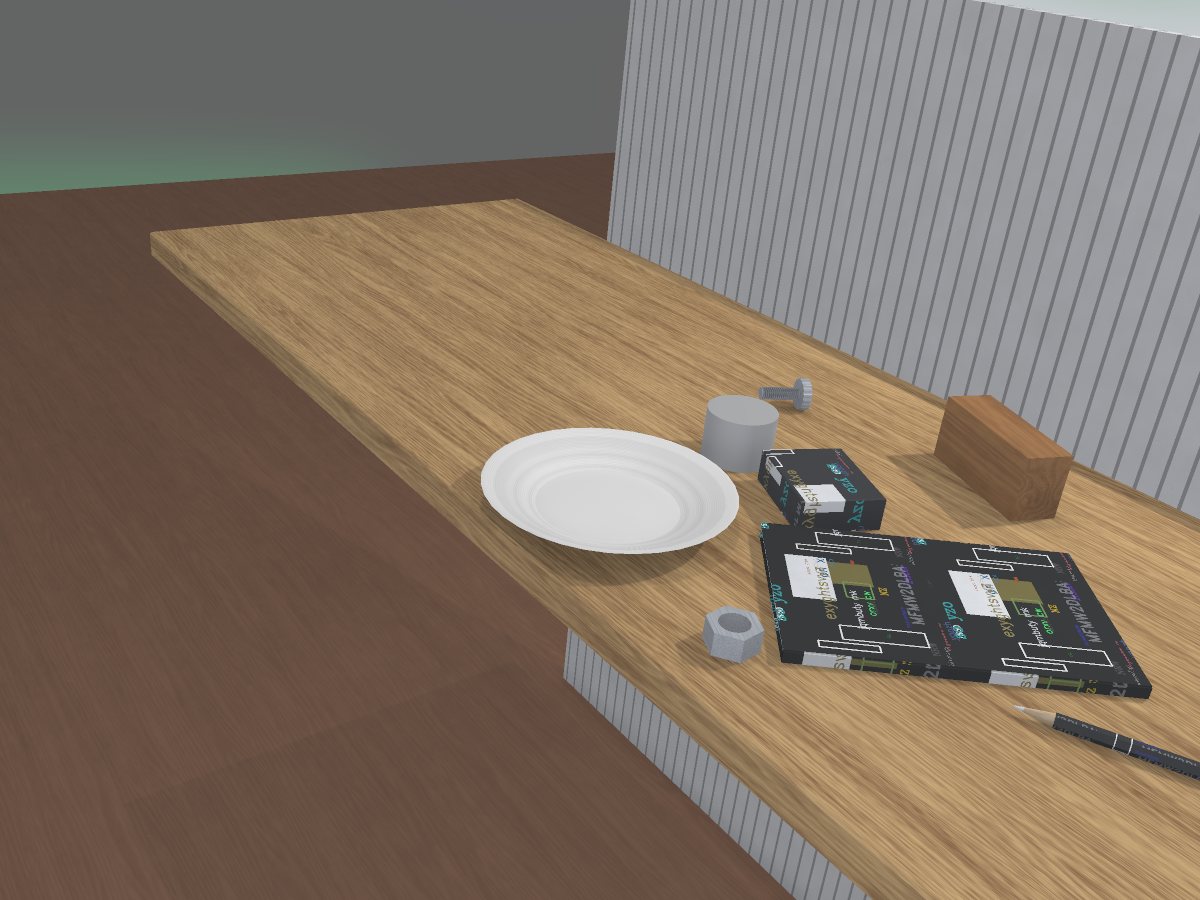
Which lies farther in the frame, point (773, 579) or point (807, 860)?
point (807, 860)

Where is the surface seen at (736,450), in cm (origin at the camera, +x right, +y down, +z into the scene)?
(10.9, 0.0, 90.7)

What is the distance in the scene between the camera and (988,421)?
91.6cm

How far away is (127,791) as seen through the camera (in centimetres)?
178.2

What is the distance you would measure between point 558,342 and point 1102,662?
602 millimetres

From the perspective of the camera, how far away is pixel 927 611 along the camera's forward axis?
29.25 inches

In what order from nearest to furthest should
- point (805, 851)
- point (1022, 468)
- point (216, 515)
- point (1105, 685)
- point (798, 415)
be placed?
point (1105, 685), point (1022, 468), point (798, 415), point (805, 851), point (216, 515)

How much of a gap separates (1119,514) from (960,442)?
135 millimetres

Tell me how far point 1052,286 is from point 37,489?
2.232 meters

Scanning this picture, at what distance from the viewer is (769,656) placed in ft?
2.291

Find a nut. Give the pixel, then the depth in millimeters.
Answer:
[732,634], 686 millimeters

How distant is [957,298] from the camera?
1.271m

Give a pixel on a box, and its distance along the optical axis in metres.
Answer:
(821, 489), 0.844 metres

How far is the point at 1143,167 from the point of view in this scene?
1076mm

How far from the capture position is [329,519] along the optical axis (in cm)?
256.2

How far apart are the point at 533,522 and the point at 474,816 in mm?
1152

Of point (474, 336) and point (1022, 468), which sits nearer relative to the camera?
point (1022, 468)

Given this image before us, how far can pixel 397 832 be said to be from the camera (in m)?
1.759

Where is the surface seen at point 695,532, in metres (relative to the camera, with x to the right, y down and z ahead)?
(0.067, 0.058, 0.796)
